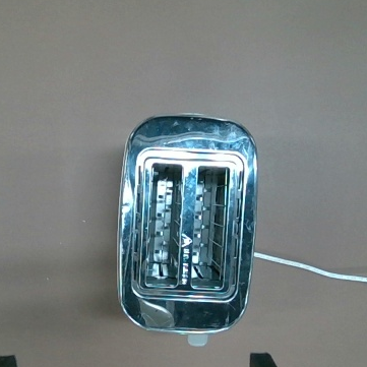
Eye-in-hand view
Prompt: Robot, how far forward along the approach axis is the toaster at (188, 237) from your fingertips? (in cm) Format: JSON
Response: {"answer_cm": 27.9}

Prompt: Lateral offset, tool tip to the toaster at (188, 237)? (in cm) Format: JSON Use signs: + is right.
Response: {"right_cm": 4.5}

